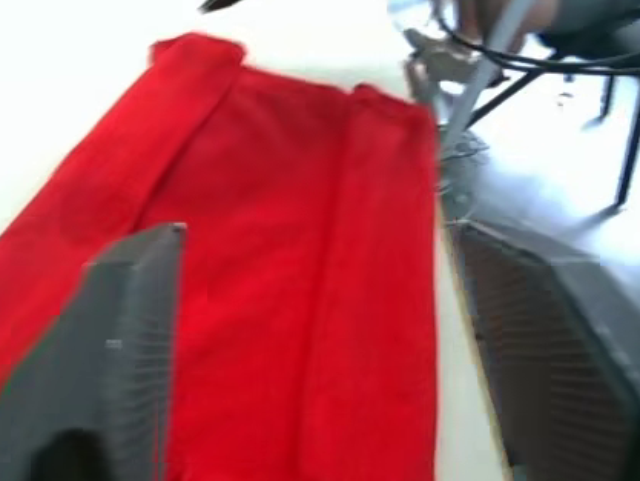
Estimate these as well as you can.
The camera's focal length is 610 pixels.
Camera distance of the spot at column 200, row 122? From the viewpoint of this photo, the spot at column 200, row 122 is 351 millimeters away.
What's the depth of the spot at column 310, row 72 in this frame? The estimated depth of the spot at column 310, row 72 from the camera is 431 millimeters.
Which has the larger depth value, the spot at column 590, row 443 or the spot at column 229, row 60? Between the spot at column 229, row 60 and the spot at column 590, row 443, the one that lies farther from the camera is the spot at column 229, row 60.
